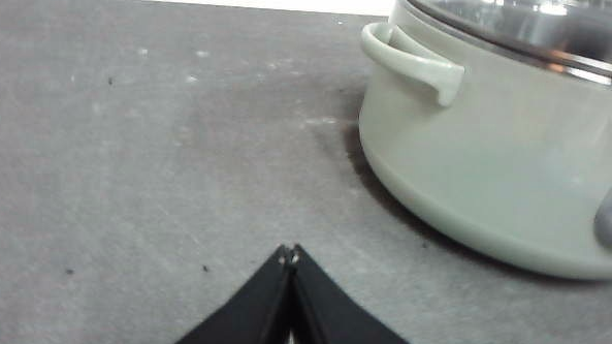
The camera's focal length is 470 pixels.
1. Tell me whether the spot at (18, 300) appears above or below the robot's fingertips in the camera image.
below
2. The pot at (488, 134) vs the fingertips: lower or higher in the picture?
higher
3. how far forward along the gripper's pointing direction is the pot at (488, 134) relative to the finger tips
129 mm
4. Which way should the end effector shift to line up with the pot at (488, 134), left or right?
right
